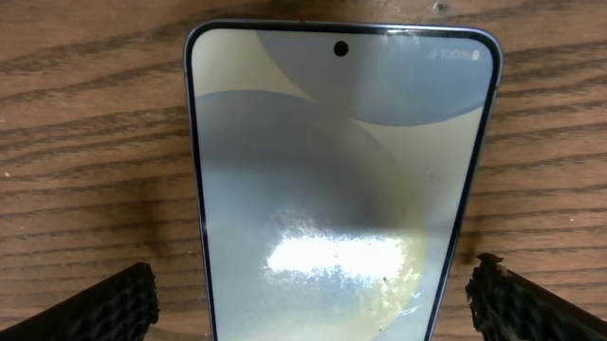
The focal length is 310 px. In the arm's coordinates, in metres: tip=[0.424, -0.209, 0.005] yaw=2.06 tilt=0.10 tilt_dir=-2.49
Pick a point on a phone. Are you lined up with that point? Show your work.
Phone: at (340, 108)
Where the gripper would land: (301, 277)
Error right in the image ≈ 0.009 m
Error up in the image ≈ 0.053 m
Image right, in the arm's axes = (cos(yaw), sin(yaw)) = (cos(2.06), sin(2.06)) = (-0.470, 0.883)
Image up, in the arm's axes = (-sin(yaw), cos(yaw)) = (-0.883, -0.470)
Move = error right × image right + error up × image up = 0.009 × (-0.470, 0.883) + 0.053 × (-0.883, -0.470) = (-0.051, -0.017) m
Goal = tip + move = (0.424, -0.209) + (-0.051, -0.017) = (0.373, -0.226) m
Length of the move = √((-0.051)² + (-0.017)²) = 0.054 m
Lined up (within 0.02 m)? 0.054 ≥ 0.02, so no
